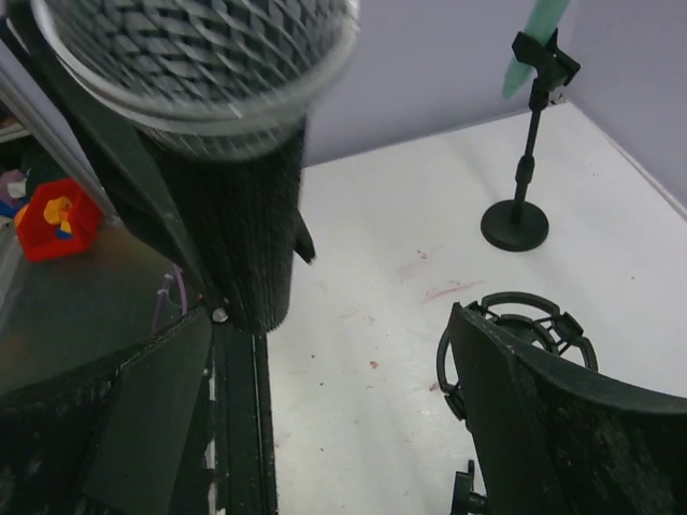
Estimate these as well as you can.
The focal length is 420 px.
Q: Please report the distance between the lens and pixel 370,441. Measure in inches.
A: 21.9in.
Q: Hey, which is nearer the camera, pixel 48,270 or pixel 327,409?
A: Pixel 327,409.
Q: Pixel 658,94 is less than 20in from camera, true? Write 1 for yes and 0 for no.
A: 0
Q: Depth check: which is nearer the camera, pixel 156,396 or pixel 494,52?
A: Pixel 156,396.
